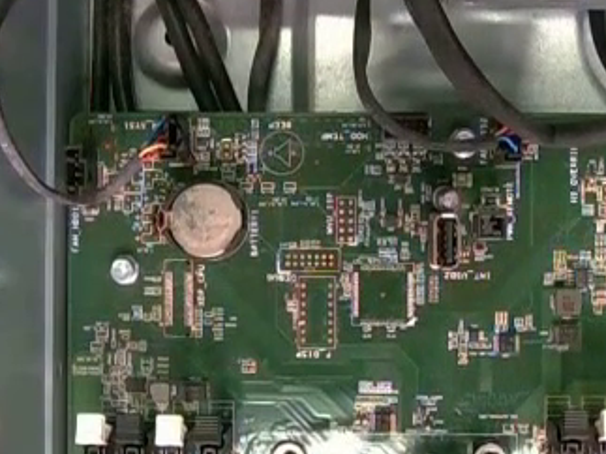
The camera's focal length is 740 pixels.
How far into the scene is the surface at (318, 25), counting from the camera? About 8.7in.
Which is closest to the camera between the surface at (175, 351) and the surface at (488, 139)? The surface at (488, 139).
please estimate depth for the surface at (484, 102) About 6.2in.
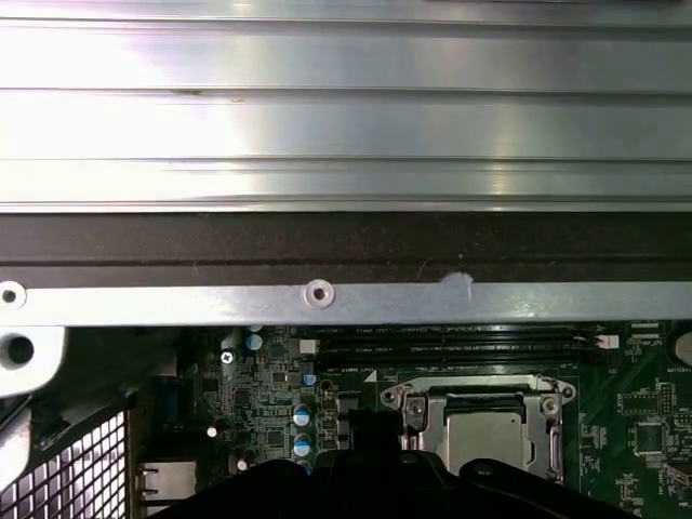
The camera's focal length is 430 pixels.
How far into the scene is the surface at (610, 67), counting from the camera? About 9.8in.
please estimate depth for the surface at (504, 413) About 8.4in.
